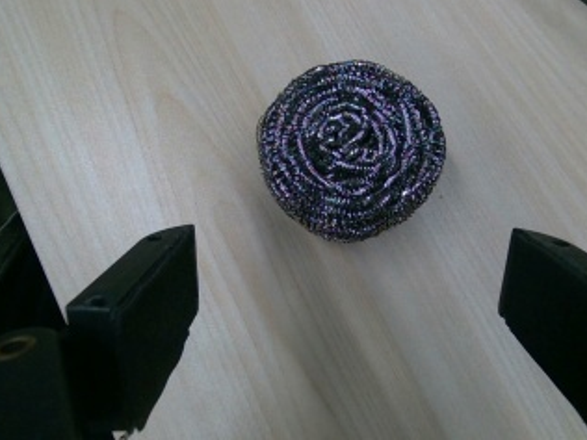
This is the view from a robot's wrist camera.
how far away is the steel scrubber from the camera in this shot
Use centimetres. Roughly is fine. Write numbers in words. twelve centimetres
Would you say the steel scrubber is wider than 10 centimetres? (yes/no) no
